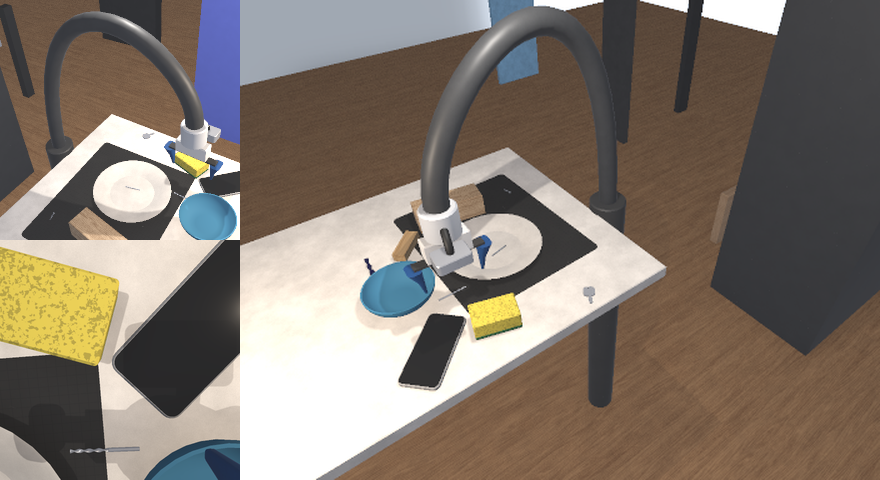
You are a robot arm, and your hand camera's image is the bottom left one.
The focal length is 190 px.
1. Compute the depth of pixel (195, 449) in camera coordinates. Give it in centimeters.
about 12.9 cm
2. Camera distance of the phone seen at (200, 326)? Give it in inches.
about 6.0 in
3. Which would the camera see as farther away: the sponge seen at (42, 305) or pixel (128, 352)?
pixel (128, 352)
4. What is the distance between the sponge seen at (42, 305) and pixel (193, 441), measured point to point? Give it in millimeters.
about 163 mm
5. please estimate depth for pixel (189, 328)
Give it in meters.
about 0.152 m
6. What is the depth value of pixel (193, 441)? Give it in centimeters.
about 16.9 cm
